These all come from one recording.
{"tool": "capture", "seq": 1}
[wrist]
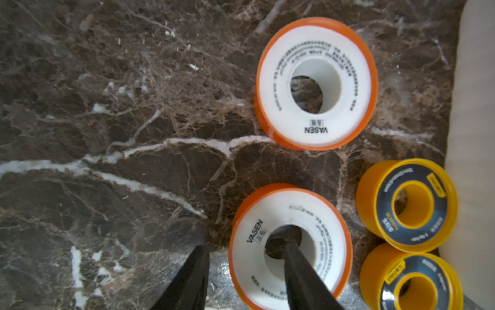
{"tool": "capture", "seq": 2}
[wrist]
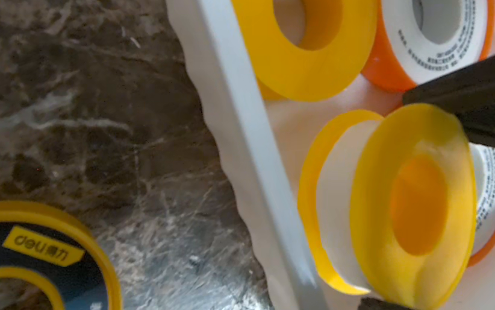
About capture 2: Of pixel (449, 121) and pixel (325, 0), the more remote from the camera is pixel (325, 0).
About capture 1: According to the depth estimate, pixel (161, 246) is 120 mm from the camera.
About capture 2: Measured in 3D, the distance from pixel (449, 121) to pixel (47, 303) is 127 mm.
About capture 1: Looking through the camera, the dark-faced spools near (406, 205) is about 126 mm away.
